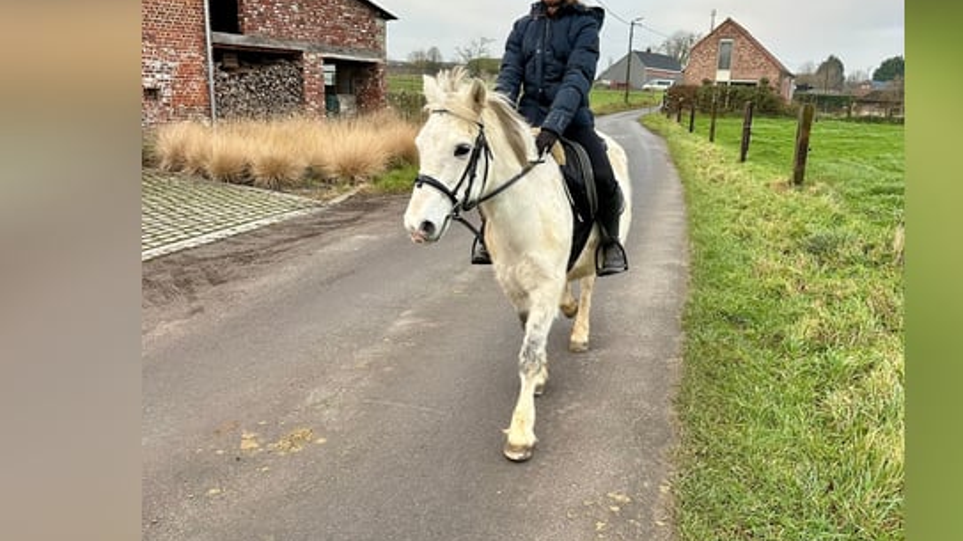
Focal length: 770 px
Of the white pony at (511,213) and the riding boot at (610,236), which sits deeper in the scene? The riding boot
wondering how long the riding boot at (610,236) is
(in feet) 1.4 feet
